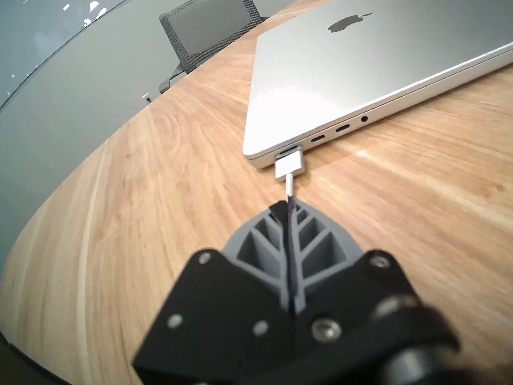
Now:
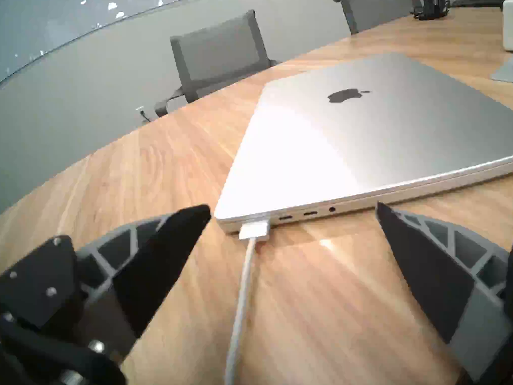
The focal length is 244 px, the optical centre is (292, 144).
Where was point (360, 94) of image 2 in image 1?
[361, 18]
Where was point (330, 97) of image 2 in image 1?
[330, 28]
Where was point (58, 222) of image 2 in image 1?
[90, 200]
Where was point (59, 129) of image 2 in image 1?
[72, 133]
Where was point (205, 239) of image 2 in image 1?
[230, 169]
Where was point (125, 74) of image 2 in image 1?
[123, 64]
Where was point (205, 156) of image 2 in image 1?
[217, 108]
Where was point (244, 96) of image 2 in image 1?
[243, 51]
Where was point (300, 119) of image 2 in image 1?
[301, 50]
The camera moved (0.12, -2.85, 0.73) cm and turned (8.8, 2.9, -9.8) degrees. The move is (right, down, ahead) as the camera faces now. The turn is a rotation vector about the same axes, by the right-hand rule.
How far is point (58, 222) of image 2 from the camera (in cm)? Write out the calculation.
In image 1: (90, 200)
Lens distortion: too large to triangulate
Estimated depth ≈ 22.8 cm
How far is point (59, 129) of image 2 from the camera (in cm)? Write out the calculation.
In image 1: (72, 133)
Lens distortion: too large to triangulate
Estimated depth ≈ 164.7 cm
